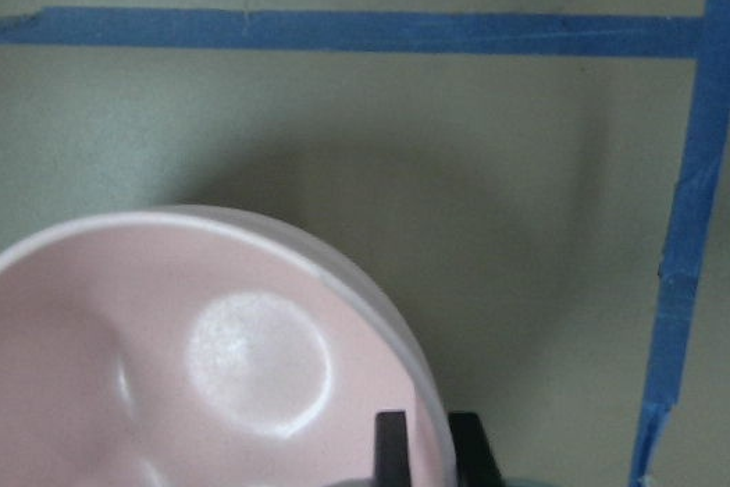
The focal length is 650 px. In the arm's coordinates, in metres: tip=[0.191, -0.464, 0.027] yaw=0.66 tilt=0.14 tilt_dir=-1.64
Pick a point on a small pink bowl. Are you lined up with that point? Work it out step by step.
Small pink bowl: pixel (150, 373)
Where the gripper would land: (426, 454)
Offset right in the picture ≈ -0.078 m
Offset up in the picture ≈ 0.011 m
Picture right, in the arm's axes = (cos(yaw), sin(yaw)) = (cos(0.66), sin(0.66)) = (0.790, 0.613)
Picture up, in the arm's axes = (-sin(yaw), cos(yaw)) = (-0.613, 0.790)
Move = offset right × picture right + offset up × picture up = -0.078 × (0.790, 0.613) + 0.011 × (-0.613, 0.790) = (-0.068, -0.039) m
Goal = tip + move = (0.191, -0.464) + (-0.068, -0.039) = (0.123, -0.503) m
Length of the move = √((-0.068)² + (-0.039)²) = 0.078 m
Lined up (within 0.02 m)? 0.078 ≥ 0.02, so no
